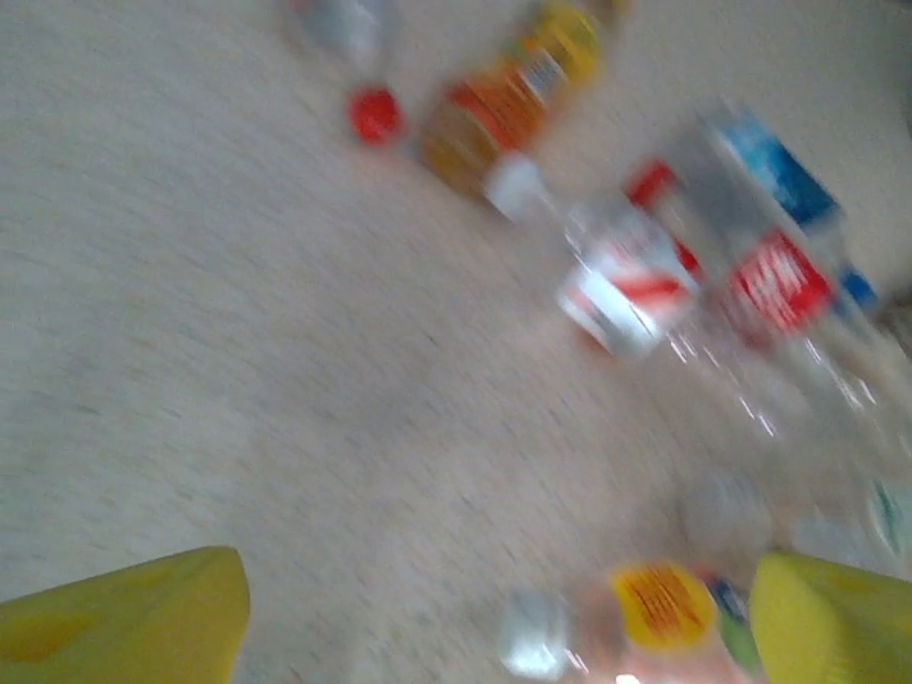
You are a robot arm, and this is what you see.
I need the image direction: is the red label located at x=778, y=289 up or down from the orange bottle in this shot? Down
The red label is the destination. Which way should the orange bottle be pushed: left or right? Right
